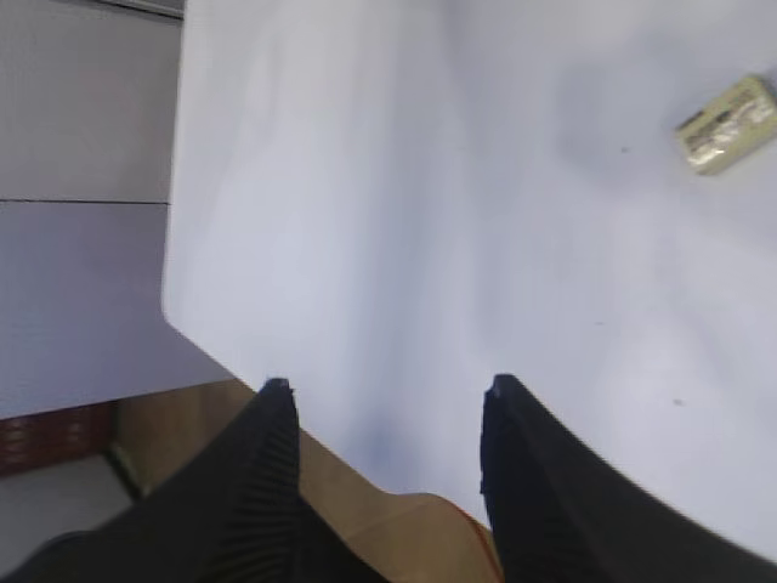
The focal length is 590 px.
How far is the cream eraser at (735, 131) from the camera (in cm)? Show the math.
Real span: about 2.4 cm
Endpoints: (713, 98), (750, 154)
Span in the image = sqrt((750 - 713)^2 + (154 - 98)^2) = 67 px
Depth = focal length * real span / span in the image = 590 * 2.4 / 67 = 21.1 cm
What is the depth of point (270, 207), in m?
0.49
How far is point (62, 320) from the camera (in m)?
0.97
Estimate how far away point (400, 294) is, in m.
0.37
